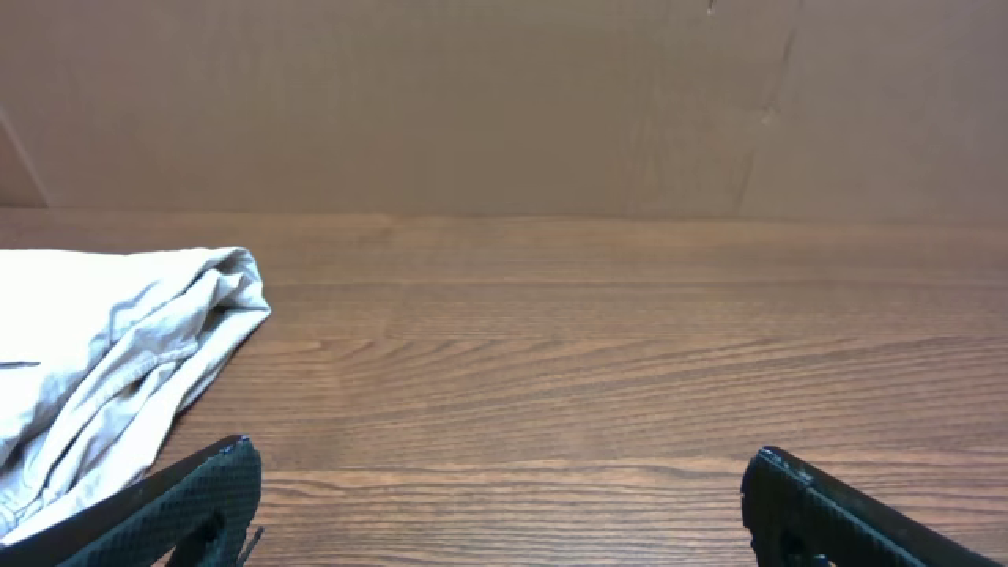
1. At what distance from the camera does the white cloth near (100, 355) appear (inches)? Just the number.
11.5
